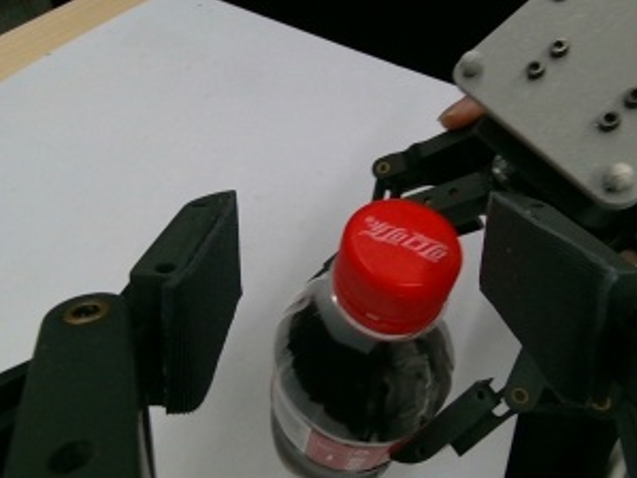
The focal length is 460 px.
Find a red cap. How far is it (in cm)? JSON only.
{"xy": [397, 269], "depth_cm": 10.7}
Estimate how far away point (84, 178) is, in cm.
34.8
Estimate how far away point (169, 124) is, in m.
0.40
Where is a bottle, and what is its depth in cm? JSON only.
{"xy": [361, 374], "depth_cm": 13.1}
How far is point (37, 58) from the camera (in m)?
0.45
